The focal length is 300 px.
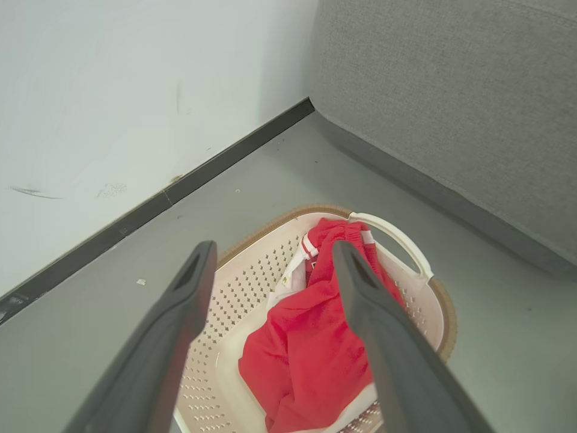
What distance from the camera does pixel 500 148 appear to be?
0.33 m

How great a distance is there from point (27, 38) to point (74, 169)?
17.6cm

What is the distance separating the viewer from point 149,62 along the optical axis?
391mm

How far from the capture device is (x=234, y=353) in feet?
1.29

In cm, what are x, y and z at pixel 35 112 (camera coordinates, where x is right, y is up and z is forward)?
(-30.8, 12.7, 33.5)

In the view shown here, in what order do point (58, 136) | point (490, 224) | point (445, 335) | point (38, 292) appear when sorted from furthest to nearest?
point (38, 292) → point (490, 224) → point (58, 136) → point (445, 335)

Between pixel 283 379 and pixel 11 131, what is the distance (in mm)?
435

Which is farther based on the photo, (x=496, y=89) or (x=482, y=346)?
(x=482, y=346)

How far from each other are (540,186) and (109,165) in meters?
0.57

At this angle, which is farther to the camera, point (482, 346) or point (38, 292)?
point (38, 292)

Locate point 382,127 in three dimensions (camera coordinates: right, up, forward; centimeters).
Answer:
(13.9, 13.1, 43.5)

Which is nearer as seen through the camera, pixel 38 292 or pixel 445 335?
pixel 445 335

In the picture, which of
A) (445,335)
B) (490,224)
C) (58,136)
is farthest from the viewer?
(490,224)

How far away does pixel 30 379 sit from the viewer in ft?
1.28

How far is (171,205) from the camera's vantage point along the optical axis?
0.56m

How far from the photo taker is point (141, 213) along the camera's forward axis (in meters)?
0.53

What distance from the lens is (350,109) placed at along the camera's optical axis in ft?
1.52

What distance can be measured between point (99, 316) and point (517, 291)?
635mm

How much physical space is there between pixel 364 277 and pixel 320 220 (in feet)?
0.90

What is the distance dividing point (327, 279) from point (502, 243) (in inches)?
11.60

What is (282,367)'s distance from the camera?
0.34m

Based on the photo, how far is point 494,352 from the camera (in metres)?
0.39

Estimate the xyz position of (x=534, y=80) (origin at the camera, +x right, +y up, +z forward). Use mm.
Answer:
(238, 132, 276)
